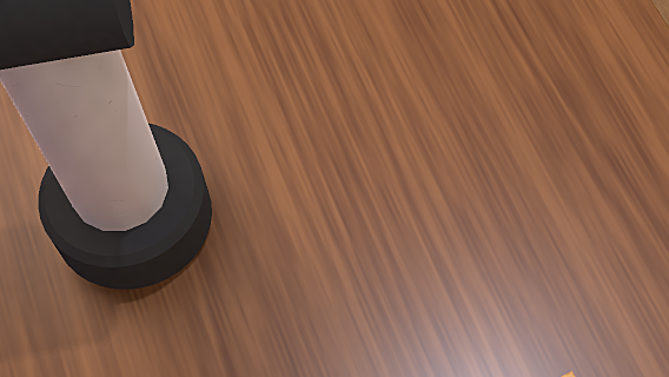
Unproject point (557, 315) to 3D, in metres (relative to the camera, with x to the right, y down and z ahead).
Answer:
(0.107, 0.061, 0.519)

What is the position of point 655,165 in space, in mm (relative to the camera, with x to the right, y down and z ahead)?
(166, -12, 554)

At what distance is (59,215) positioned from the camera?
0.515 metres

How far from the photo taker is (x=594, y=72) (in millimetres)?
581

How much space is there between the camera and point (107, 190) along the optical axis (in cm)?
47.5

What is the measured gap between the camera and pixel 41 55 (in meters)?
0.376

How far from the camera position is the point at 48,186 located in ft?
1.714

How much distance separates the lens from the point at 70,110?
417 mm

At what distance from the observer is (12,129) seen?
579 mm

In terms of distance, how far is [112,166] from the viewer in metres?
0.461

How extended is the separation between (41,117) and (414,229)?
0.654 ft

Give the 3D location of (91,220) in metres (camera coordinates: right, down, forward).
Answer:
(-0.111, 0.015, 0.506)

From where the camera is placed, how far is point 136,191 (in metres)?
0.487
